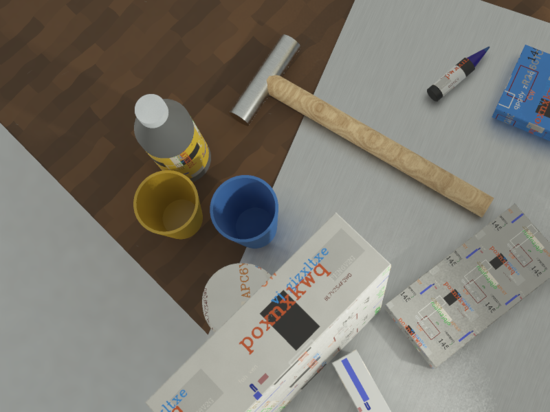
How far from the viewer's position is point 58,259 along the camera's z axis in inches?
71.20

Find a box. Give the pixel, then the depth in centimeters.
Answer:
[472,286], 81.8 centimeters

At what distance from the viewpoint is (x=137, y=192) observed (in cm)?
83.7

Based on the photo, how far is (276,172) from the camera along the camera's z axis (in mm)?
908

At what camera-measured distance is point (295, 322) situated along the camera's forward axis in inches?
22.27

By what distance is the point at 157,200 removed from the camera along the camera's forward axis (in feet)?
2.89

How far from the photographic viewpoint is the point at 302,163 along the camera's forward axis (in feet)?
2.97

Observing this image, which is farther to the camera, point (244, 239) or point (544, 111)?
point (544, 111)

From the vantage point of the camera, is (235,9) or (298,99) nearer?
(298,99)

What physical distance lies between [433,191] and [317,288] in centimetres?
35.3

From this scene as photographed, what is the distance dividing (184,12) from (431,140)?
333mm

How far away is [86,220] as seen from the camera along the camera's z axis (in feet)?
5.98

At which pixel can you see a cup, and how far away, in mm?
(168,204), 907 mm

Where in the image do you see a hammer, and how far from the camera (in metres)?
(348, 127), 0.883 metres

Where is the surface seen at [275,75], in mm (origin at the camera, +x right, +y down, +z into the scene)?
(0, -148, 909)

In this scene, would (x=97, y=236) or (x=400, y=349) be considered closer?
(x=400, y=349)

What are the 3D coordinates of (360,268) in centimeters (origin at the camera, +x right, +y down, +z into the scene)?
(6.1, 4.5, 57.0)

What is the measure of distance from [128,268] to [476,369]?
3.587ft

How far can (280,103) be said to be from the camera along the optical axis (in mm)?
926

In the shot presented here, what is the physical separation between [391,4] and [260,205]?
0.29 m
